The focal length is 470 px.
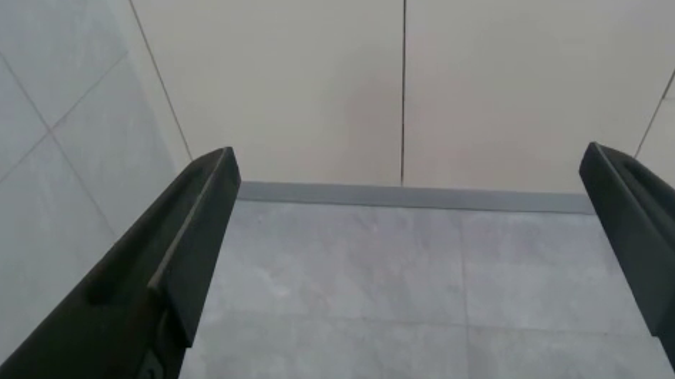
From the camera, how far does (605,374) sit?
0.751 metres

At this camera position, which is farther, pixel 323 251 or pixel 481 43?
pixel 323 251

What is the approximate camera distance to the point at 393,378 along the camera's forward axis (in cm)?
77.6

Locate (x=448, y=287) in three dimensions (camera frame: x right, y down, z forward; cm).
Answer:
(21.5, 18.8, 88.0)

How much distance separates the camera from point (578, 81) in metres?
0.691

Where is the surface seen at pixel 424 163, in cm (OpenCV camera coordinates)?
(16.4, -4.9, 85.8)

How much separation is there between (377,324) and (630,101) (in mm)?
571

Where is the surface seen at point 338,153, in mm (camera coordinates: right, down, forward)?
(5, -67, 862)

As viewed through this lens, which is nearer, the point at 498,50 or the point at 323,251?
the point at 498,50

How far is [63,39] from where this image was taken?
608mm

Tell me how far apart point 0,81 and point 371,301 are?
0.641 meters

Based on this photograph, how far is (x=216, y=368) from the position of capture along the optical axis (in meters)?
0.811

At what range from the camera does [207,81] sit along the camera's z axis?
0.775m

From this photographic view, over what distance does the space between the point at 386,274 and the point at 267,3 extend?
533mm

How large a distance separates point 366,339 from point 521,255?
35.8 centimetres

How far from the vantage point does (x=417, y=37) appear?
0.675 m

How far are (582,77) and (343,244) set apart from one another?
1.783 feet

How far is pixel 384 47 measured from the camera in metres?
0.694

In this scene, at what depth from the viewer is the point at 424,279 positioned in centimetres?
89.7

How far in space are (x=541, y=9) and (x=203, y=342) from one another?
30.35 inches

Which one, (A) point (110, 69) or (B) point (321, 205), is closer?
(A) point (110, 69)
